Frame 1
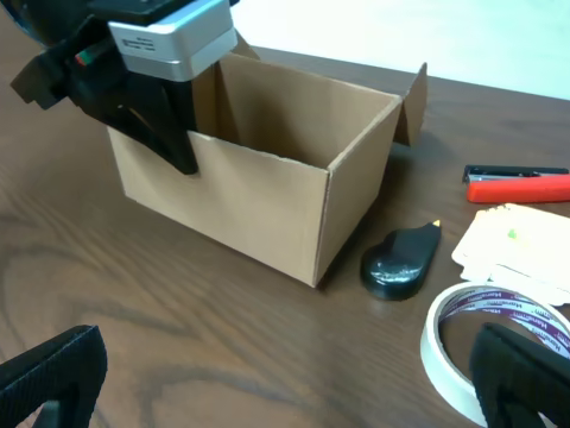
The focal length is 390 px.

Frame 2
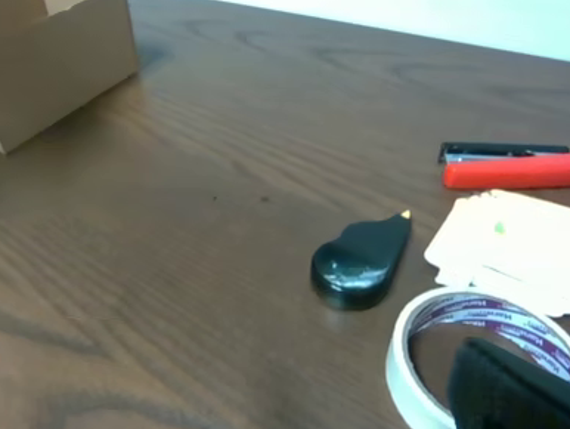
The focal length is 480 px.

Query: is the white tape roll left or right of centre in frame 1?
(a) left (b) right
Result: b
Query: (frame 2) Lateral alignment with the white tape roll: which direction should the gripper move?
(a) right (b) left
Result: a
